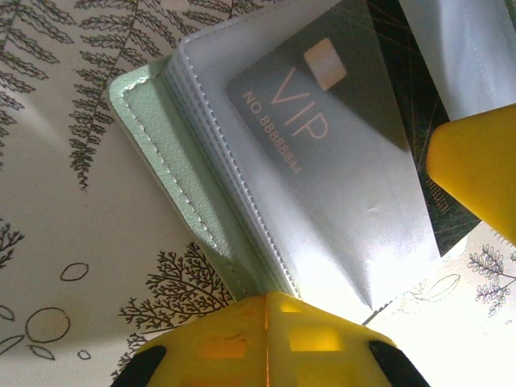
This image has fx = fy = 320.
> depth of the fern-printed table cover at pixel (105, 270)
A rough figure will do. Don't use digits.
eight centimetres
> If I wanted my jaws lined up with the fern-printed table cover, how far would I slide sideways? A rough figure will do. Don't use digits.
four centimetres left
> Using the camera on my hand, how far up or down is the fern-printed table cover from where I point? A rough figure will do. Don't use digits.
two centimetres up
